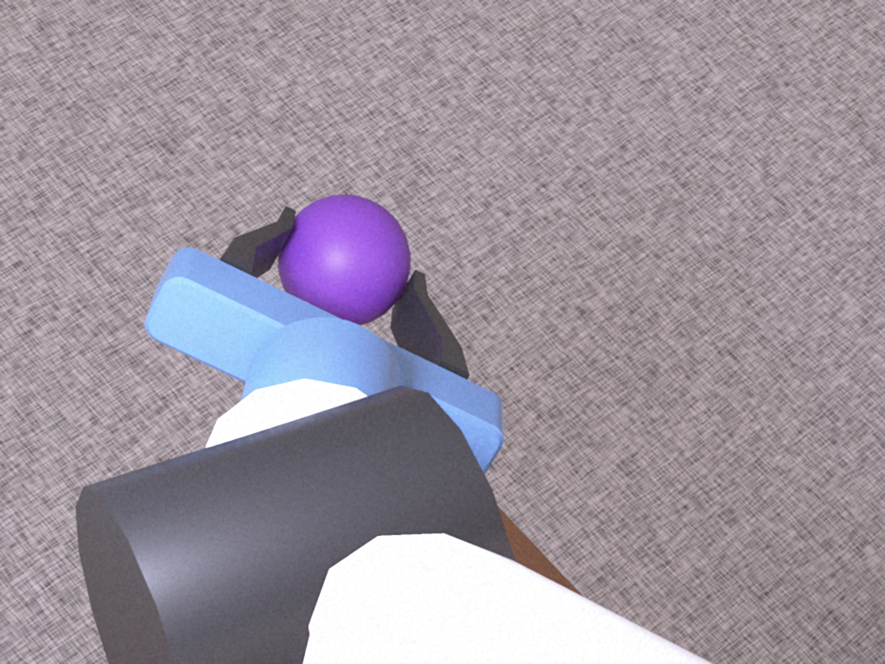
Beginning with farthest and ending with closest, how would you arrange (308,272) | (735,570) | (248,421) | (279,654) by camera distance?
(735,570) → (308,272) → (248,421) → (279,654)

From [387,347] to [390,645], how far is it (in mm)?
202

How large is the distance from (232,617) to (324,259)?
0.291 metres

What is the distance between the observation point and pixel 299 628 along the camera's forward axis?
657 mm

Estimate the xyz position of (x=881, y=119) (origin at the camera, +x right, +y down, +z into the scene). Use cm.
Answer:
(47.7, -23.0, 240.9)

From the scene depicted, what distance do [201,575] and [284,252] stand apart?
299mm

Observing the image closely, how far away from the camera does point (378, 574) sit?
0.659 meters

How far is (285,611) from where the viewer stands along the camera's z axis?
2.154ft

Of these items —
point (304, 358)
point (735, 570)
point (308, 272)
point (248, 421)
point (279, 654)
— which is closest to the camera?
point (279, 654)

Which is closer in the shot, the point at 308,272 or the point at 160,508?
the point at 160,508

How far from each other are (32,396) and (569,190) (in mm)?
598

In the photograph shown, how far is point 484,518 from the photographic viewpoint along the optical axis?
0.681 m

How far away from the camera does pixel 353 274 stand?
91.9 cm

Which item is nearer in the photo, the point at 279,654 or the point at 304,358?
the point at 279,654

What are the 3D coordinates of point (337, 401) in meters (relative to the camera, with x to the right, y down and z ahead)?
(-0.035, 0.023, 0.746)

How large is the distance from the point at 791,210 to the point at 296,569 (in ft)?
5.644

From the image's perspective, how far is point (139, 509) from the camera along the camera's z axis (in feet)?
2.183

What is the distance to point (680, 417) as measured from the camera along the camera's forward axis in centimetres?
215.5

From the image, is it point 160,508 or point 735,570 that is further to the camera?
point 735,570

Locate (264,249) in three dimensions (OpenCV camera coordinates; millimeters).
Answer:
(-72, -33, 895)

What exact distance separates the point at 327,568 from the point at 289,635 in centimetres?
2.3

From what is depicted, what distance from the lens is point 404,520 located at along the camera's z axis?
0.673 meters

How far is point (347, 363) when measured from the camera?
0.794 metres
